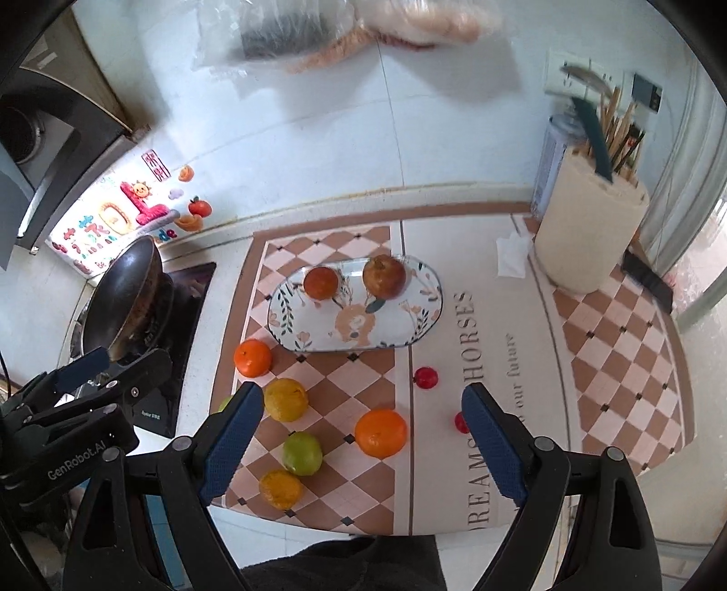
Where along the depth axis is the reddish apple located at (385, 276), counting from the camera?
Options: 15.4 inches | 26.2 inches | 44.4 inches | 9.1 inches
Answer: 15.4 inches
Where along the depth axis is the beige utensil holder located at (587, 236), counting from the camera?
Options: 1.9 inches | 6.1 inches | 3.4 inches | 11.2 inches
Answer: 11.2 inches
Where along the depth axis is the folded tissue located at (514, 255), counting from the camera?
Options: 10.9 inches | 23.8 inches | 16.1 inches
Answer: 16.1 inches
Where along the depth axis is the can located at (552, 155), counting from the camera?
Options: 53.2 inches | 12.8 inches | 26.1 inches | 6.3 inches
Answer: 12.8 inches
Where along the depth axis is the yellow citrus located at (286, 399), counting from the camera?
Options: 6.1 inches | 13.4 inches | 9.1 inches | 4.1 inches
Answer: 13.4 inches
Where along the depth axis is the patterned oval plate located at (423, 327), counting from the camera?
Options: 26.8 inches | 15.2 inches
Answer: 15.2 inches
